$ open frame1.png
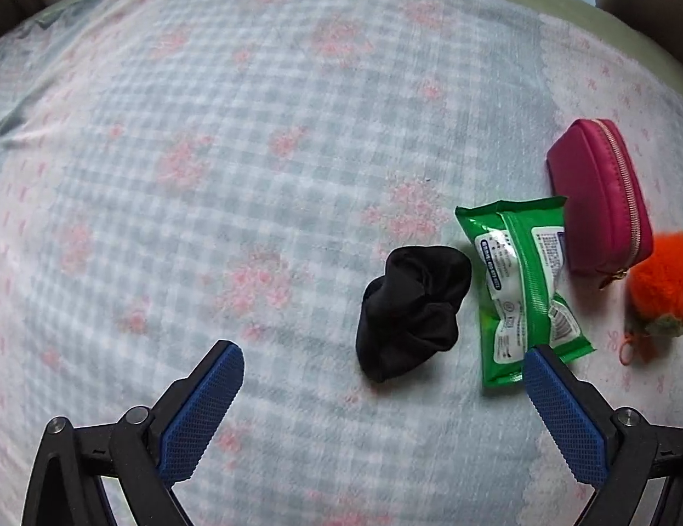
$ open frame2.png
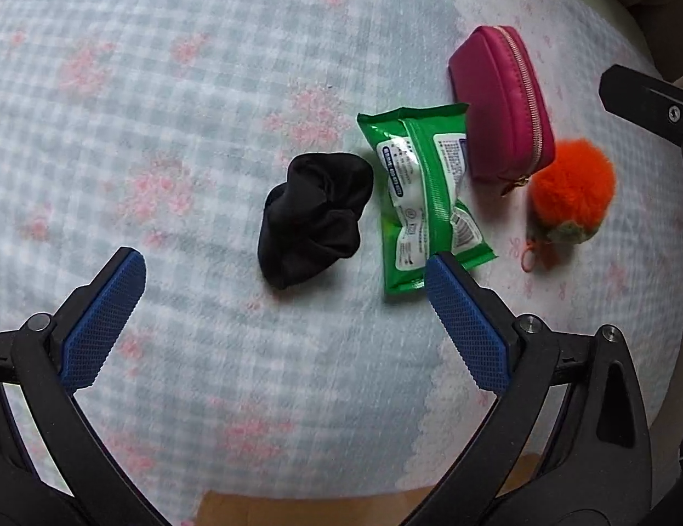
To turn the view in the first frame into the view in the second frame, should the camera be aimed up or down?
down
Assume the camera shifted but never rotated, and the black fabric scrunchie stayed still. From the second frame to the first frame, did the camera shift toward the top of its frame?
yes
